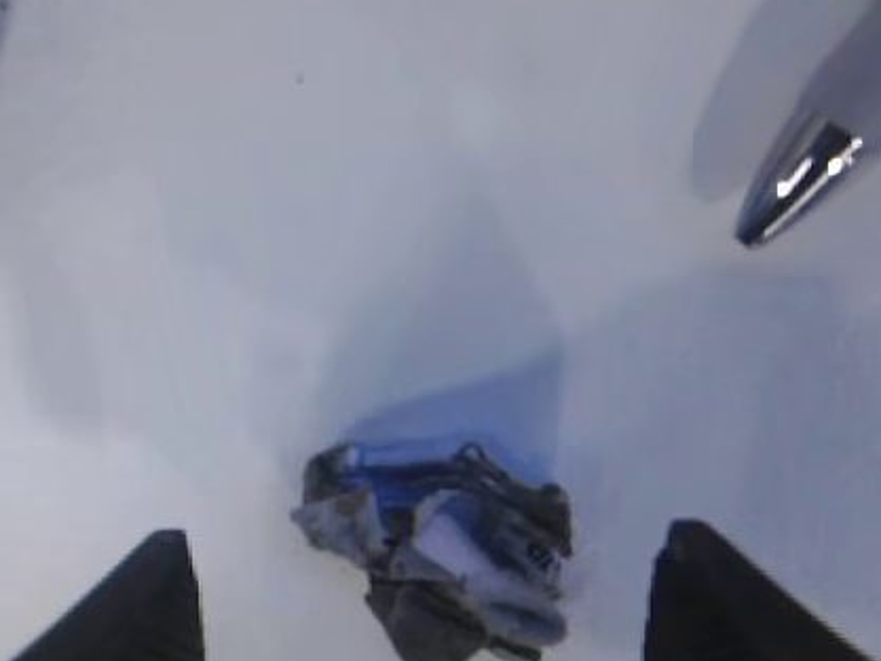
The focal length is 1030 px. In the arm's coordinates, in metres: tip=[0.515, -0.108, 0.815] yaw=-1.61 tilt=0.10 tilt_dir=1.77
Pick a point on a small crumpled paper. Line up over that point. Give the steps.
Small crumpled paper: at (448, 556)
Going straight down, the gripper lands at: (417, 543)
Error right in the picture ~ 0.004 m
Error up in the picture ~ 0.000 m
Picture right, in the arm's axes = (cos(yaw), sin(yaw)) = (cos(-1.61), sin(-1.61)) = (-0.039, -0.999)
Picture up, in the arm's axes = (-sin(yaw), cos(yaw)) = (0.999, -0.039)
Move = error right * picture right + error up * picture up = 0.004 * (-0.039, -0.999) + 0.000 * (0.999, -0.039) = (0.000, -0.004) m
Target = tip + move = (0.515, -0.108) + (0.000, -0.004) = (0.515, -0.112) m
Length of the move = sqrt(0.000**2 + (-0.004)**2) = 0.004 m
Lined up before the move (within 0.02 m)? 0.004 < 0.02, so yes
